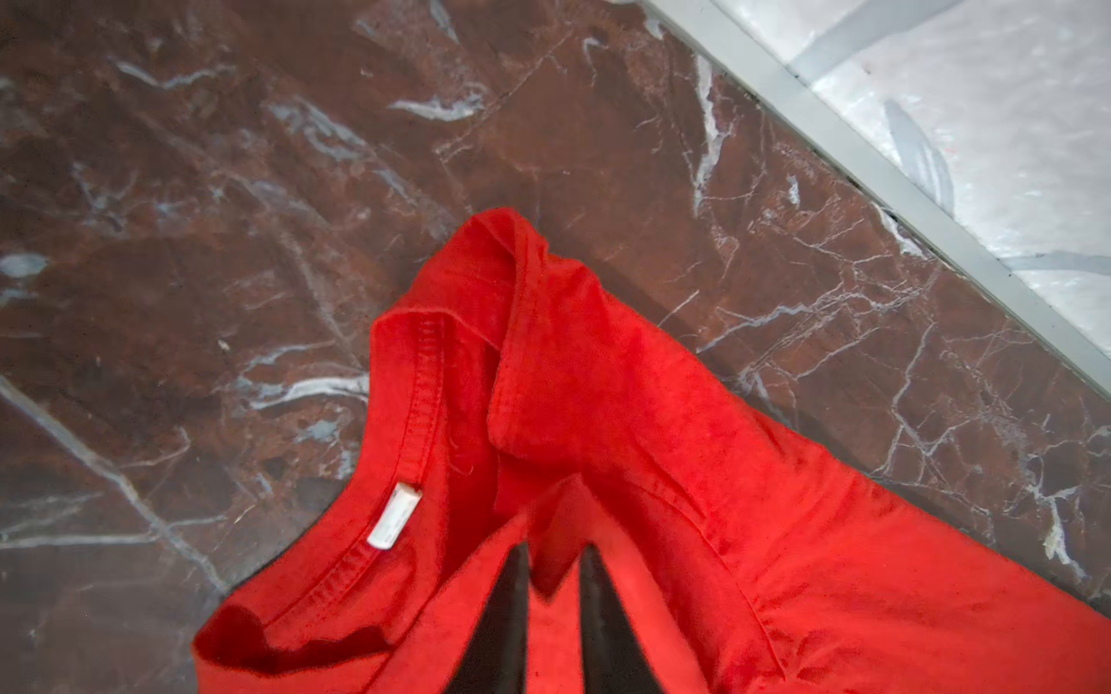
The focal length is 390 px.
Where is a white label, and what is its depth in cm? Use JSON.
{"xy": [403, 499], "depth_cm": 16.1}
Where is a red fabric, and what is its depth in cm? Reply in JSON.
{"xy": [565, 435], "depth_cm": 17.3}
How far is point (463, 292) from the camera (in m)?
0.150
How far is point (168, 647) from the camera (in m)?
0.155
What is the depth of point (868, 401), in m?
0.227
